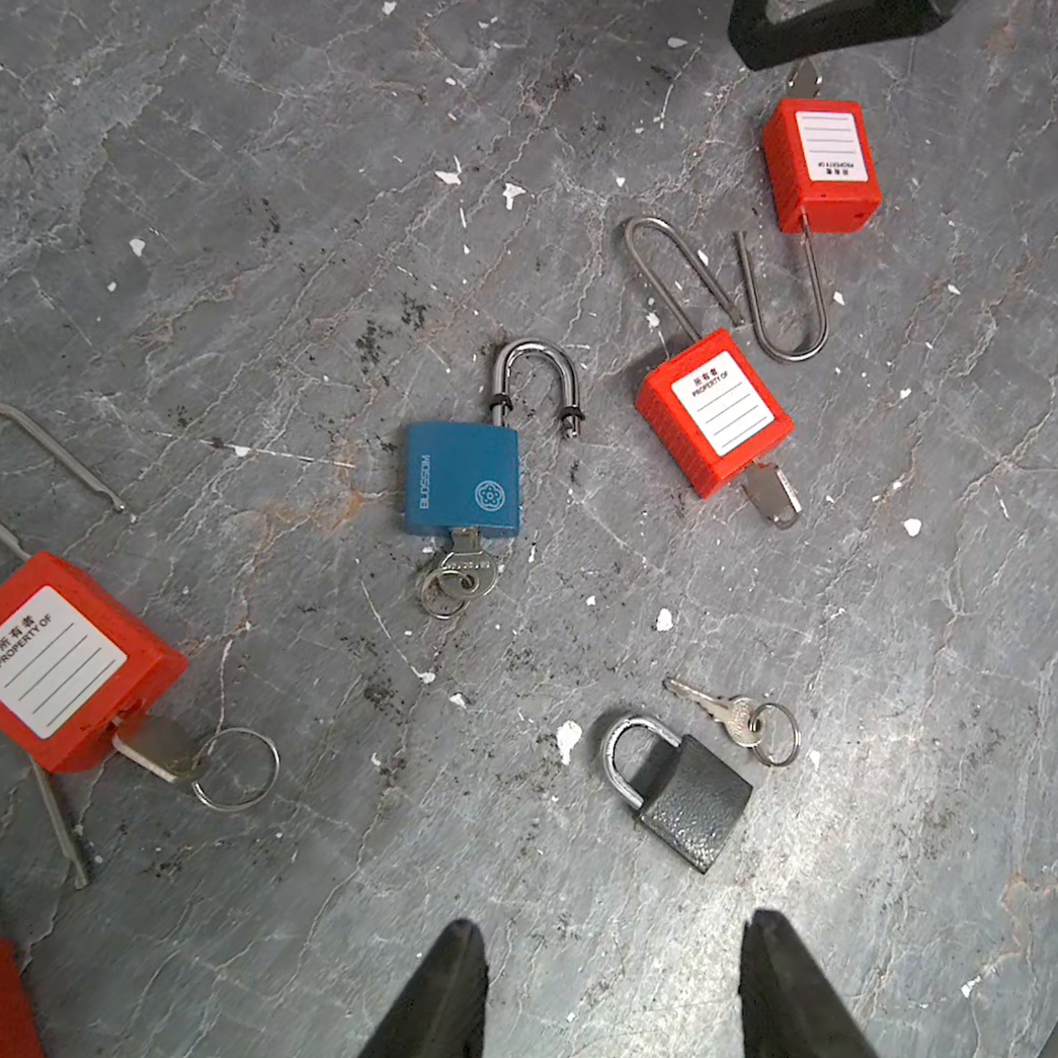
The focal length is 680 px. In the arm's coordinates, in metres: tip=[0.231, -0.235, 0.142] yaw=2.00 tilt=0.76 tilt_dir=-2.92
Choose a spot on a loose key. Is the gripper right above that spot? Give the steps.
Loose key: pixel (739, 715)
Spot straight below the gripper: (528, 864)
Offset right in the picture: about 0.073 m
Offset up in the picture: about 0.045 m
Picture right, in the arm's axes = (cos(yaw), sin(yaw)) = (cos(2.00), sin(2.00)) = (-0.416, 0.909)
Picture up, in the arm's axes = (-sin(yaw), cos(yaw)) = (-0.909, -0.416)
Move = offset right * picture right + offset up * picture up = 0.073 * (-0.416, 0.909) + 0.045 * (-0.909, -0.416) = (-0.071, 0.048) m
Goal = tip + move = (0.231, -0.235) + (-0.071, 0.048) = (0.160, -0.187) m
Length of the move = sqrt((-0.071)^2 + 0.048^2) = 0.086 m
Lined up (within 0.02 m)? 0.086 >= 0.02, so no
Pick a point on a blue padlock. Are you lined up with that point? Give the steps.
Blue padlock: pixel (463, 479)
Spot straight below the gripper: (528, 864)
Offset right in the picture: about -0.027 m
Offset up in the picture: about 0.115 m
Picture right, in the arm's axes = (cos(yaw), sin(yaw)) = (cos(2.00), sin(2.00)) = (-0.416, 0.909)
Picture up, in the arm's axes = (-sin(yaw), cos(yaw)) = (-0.909, -0.416)
Move = offset right * picture right + offset up * picture up = -0.027 * (-0.416, 0.909) + 0.115 * (-0.909, -0.416) = (-0.093, -0.072) m
Goal = tip + move = (0.231, -0.235) + (-0.093, -0.072) = (0.138, -0.307) m
Length of the move = sqrt((-0.093)^2 + (-0.072)^2) = 0.118 m
Lined up (within 0.02 m)? 0.118 >= 0.02, so no
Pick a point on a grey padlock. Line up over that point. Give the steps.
Grey padlock: pixel (690, 806)
Spot straight below the gripper: (528, 864)
Offset right in the picture: about 0.050 m
Offset up in the picture: about 0.017 m
Picture right, in the arm's axes = (cos(yaw), sin(yaw)) = (cos(2.00), sin(2.00)) = (-0.416, 0.909)
Picture up, in the arm's axes = (-sin(yaw), cos(yaw)) = (-0.909, -0.416)
Move = offset right * picture right + offset up * picture up = 0.050 * (-0.416, 0.909) + 0.017 * (-0.909, -0.416) = (-0.036, 0.038) m
Goal = tip + move = (0.231, -0.235) + (-0.036, 0.038) = (0.195, -0.197) m
Length of the move = sqrt((-0.036)^2 + 0.038^2) = 0.052 m
Lined up to begin with (within 0.02 m)? 0.052 >= 0.02, so no
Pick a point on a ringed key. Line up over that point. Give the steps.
Ringed key: pixel (461, 568)
Spot straight below the gripper: (528, 864)
Offset right in the picture: about -0.026 m
Offset up in the picture: about 0.088 m
Picture right, in the arm's axes = (cos(yaw), sin(yaw)) = (cos(2.00), sin(2.00)) = (-0.416, 0.909)
Picture up, in the arm's axes = (-sin(yaw), cos(yaw)) = (-0.909, -0.416)
Move = offset right * picture right + offset up * picture up = -0.026 * (-0.416, 0.909) + 0.088 * (-0.909, -0.416) = (-0.069, -0.060) m
Goal = tip + move = (0.231, -0.235) + (-0.069, -0.060) = (0.162, -0.295) m
Length of the move = sqrt((-0.069)^2 + (-0.060)^2) = 0.091 m
Lined up to begin with (within 0.02 m)? 0.091 >= 0.02, so no
